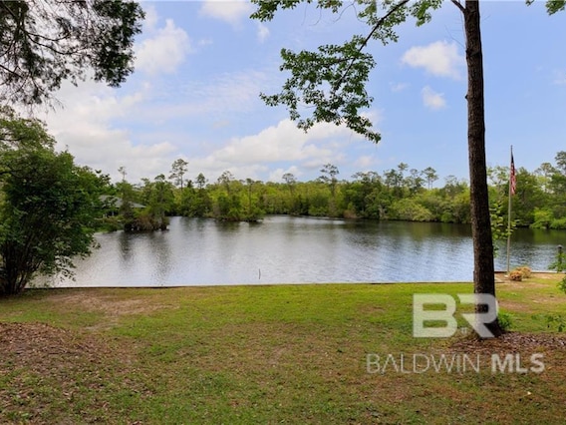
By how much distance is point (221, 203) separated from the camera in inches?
2114

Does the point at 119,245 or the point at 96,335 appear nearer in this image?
the point at 96,335

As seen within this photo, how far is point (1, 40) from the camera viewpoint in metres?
4.06

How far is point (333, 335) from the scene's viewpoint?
16.2 ft

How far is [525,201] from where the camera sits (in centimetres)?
4217

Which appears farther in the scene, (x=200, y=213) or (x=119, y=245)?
(x=200, y=213)

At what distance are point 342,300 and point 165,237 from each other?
84.7 feet

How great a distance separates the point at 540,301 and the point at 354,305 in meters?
4.12

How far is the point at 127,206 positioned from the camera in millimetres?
36522

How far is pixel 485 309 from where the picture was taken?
4.34 metres

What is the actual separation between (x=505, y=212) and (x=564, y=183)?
1887 cm

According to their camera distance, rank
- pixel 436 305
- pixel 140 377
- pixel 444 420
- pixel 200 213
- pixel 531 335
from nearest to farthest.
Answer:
pixel 444 420 → pixel 140 377 → pixel 531 335 → pixel 436 305 → pixel 200 213

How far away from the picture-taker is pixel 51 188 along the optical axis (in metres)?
8.74

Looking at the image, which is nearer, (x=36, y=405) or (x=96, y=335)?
(x=36, y=405)

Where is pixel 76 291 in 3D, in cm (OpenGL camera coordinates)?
(-554, -213, -920)

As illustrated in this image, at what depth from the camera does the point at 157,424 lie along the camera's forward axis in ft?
8.93

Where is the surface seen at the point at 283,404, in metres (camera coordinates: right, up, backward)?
(0.01, -1.73, -3.04)

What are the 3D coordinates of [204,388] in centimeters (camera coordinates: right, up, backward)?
(-77, -174, -336)

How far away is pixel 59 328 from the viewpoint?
16.8ft

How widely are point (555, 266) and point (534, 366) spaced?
145 centimetres

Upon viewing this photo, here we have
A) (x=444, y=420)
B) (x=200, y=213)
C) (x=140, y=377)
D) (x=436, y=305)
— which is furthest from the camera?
(x=200, y=213)

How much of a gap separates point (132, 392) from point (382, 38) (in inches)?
232

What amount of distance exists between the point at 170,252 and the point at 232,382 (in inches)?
774
